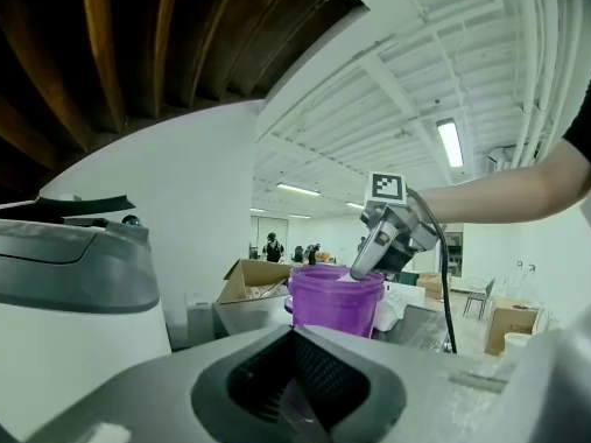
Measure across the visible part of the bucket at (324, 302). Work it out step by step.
True size ≈ 13.5 cm
Opposite edges: (289, 290), (375, 306)
Apparent size = √((375 − 289)² + (306 − 290)²) = 87 px
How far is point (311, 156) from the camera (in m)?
2.850
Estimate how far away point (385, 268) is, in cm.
28.8
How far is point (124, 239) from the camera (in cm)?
20.9
